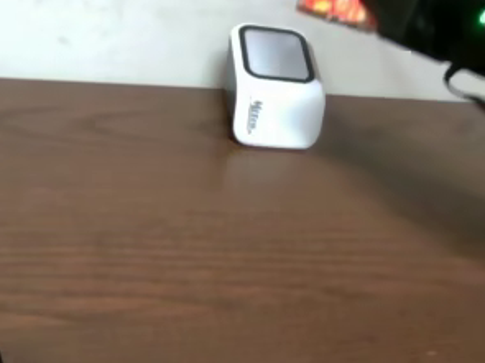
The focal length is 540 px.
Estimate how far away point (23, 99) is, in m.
0.521
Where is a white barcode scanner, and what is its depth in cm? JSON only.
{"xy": [273, 86], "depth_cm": 49.9}
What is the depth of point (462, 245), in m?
0.449
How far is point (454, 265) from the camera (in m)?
0.424
